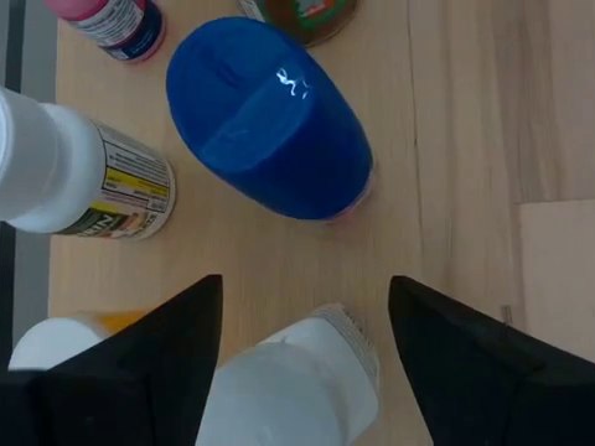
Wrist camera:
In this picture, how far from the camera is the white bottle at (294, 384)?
9.9 cm
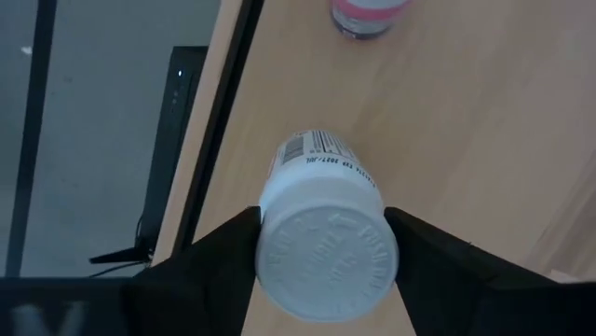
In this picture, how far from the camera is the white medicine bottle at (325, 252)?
8.6 cm
